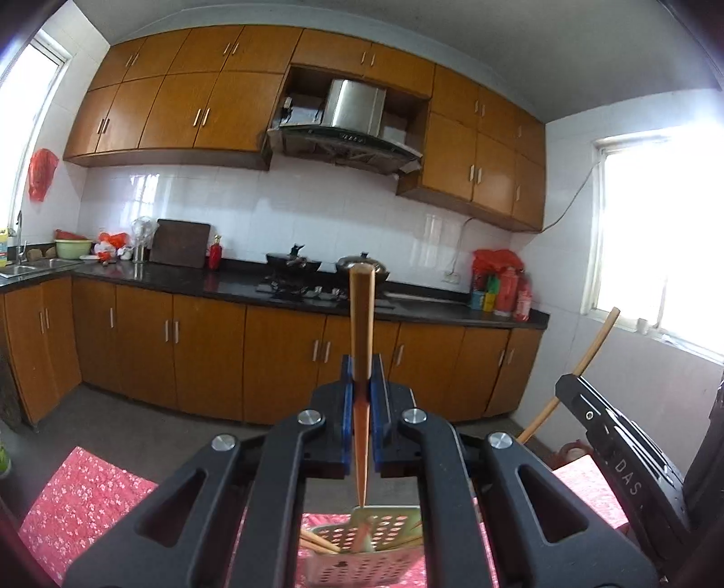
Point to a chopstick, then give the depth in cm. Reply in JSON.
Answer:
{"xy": [361, 326], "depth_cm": 9.3}

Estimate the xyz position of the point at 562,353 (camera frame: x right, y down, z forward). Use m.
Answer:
(1.408, 0.409, 1.546)

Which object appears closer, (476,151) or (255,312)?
(255,312)

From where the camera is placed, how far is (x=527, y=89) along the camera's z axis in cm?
141.8

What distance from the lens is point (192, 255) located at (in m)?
1.553

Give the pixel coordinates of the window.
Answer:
[656, 235]

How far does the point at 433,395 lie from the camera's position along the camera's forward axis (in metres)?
1.569

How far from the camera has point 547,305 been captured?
5.715 ft

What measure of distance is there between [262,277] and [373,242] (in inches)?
30.90

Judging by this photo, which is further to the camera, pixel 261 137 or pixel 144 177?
pixel 144 177

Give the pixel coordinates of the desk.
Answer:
(86, 493)

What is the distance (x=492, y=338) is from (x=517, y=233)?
1.102 meters

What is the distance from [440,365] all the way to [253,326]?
104.2cm

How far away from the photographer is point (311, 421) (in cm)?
7.5

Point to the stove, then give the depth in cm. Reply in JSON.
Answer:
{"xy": [299, 287], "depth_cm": 149.6}

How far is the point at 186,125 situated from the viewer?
44.36 inches

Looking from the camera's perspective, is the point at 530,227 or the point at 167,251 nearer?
the point at 167,251

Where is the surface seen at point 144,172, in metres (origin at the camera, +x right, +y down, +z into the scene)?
(-1.585, -0.902, 1.415)

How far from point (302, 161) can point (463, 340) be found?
5.057 feet

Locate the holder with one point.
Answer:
[362, 547]

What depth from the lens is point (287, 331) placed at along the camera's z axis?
1289mm

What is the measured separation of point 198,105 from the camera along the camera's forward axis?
1.116 m
